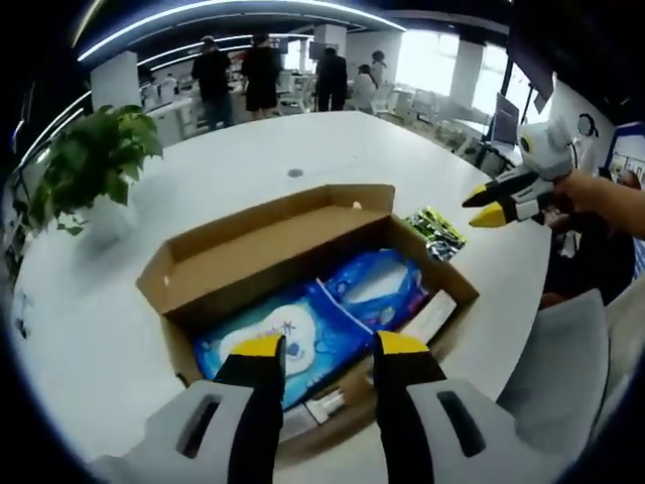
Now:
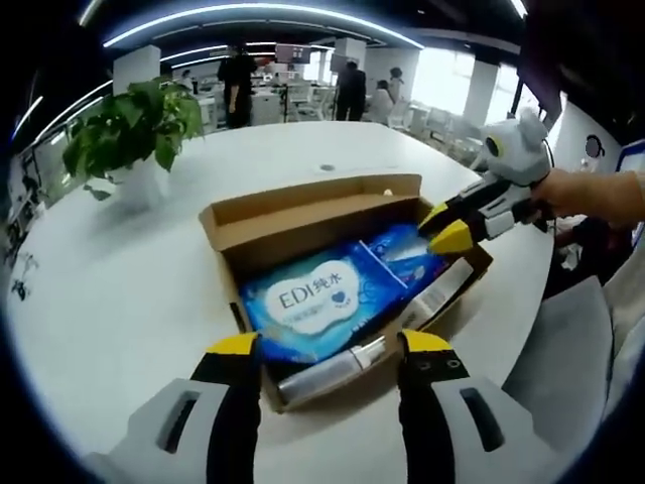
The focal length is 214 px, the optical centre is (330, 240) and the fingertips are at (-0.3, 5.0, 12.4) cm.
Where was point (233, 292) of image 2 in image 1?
[182, 356]
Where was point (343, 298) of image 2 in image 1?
[297, 351]
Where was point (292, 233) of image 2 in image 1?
[241, 283]
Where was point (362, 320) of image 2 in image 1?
[318, 374]
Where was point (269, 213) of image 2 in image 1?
[230, 240]
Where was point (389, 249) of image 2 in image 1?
[351, 288]
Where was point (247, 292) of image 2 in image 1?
[202, 344]
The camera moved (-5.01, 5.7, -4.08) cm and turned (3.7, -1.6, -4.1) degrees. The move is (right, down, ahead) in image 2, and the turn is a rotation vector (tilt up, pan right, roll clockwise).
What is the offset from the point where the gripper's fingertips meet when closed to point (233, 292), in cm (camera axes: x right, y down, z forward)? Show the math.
Same point in image 1: (182, 356)
Lens distortion: too large to triangulate
Depth by eye: about 16.3 cm
Right of the camera: about -8.2 cm
Down from the camera: about 4.4 cm
From the fingertips = (right, down, depth) - fingertips = (-8.2, 4.4, 16.3) - (-0.3, 5.0, 12.4) = (-7.9, -0.6, 3.9) cm
Would closing now pinch that exact spot? no
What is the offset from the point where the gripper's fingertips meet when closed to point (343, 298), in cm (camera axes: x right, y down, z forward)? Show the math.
Same point in image 1: (297, 351)
Lens distortion: too large to triangulate
Depth by eye: about 22.7 cm
Right of the camera: about 1.4 cm
Down from the camera: about 6.4 cm
From the fingertips = (right, down, depth) - fingertips = (1.4, 6.4, 22.7) - (-0.3, 5.0, 12.4) = (1.7, 1.4, 10.3) cm
Would closing now pinch that exact spot? no
